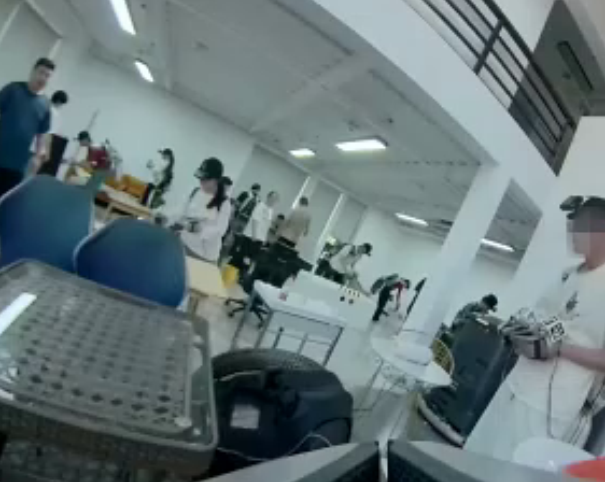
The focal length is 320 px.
Query: Where along the depth axis is the surface at (328, 22), counting from the camera in m? Roughly is fine.
Result: 2.1m
Query: What's the distance to the surface at (244, 364) from the camera position in m? Roughly is fine.
Result: 1.1m
Query: The surface at (425, 227) — depth in m? Roughly is fine.
Result: 5.7m
